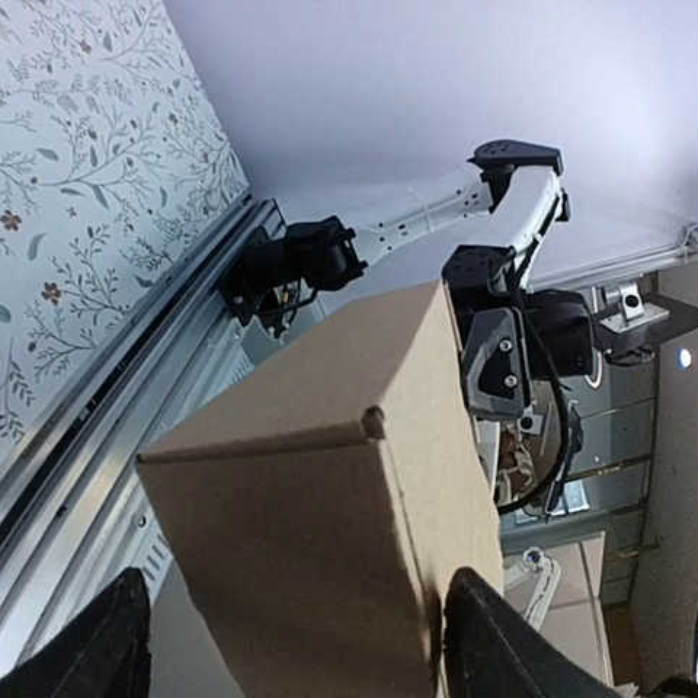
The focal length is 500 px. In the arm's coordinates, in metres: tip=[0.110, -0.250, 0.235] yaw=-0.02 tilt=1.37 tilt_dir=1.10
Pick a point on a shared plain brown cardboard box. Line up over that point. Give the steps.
Shared plain brown cardboard box: at (322, 500)
Where the gripper would land: (273, 599)
Error right in the picture ≈ -0.024 m (as if seen from straight overhead; perspective puts the point's pixel right of the landing spot)
Error up in the picture ≈ 0.013 m
Picture right, in the arm's axes = (cos(yaw), sin(yaw)) = (cos(-0.02), sin(-0.02)) = (1.000, -0.020)
Picture up, in the arm's axes = (-sin(yaw), cos(yaw)) = (0.020, 1.000)
Move = error right × picture right + error up × picture up = -0.024 × (1.000, -0.020) + 0.013 × (0.020, 1.000) = (-0.024, 0.013) m
Goal = tip + move = (0.110, -0.250) + (-0.024, 0.013) = (0.086, -0.237) m
Distance to move = √((-0.024)² + 0.013²) = 0.027 m
Lined up before moving (within 0.02 m)? 0.027 ≥ 0.02, so no
